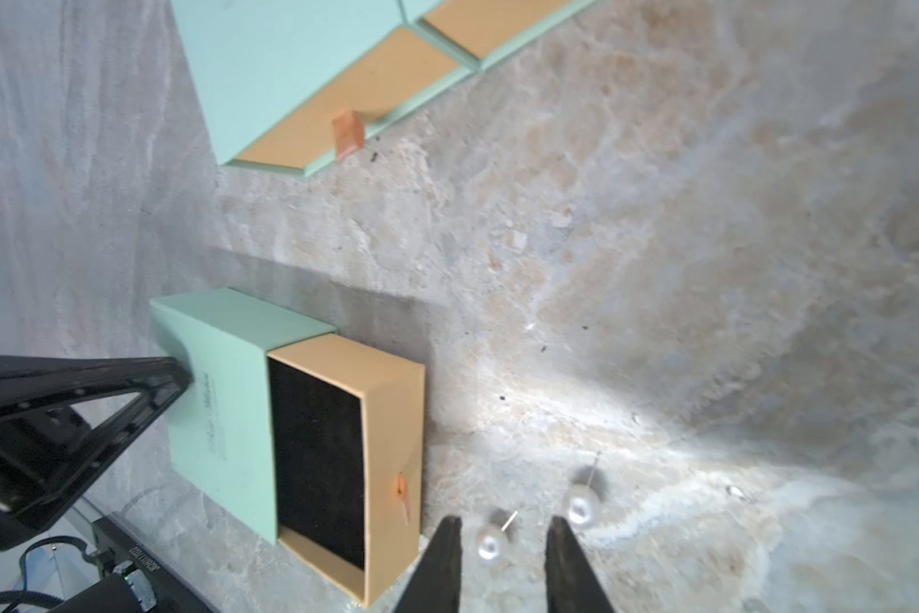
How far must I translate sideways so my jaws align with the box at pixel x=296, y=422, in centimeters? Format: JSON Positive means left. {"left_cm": 9.2}
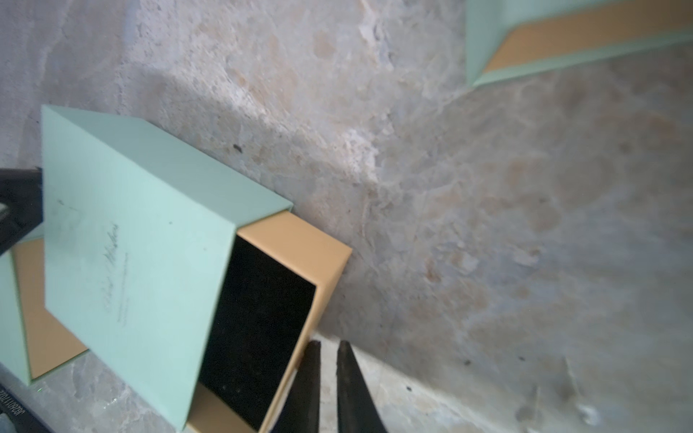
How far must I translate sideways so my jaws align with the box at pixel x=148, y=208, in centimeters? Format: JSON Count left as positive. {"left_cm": 6.3}
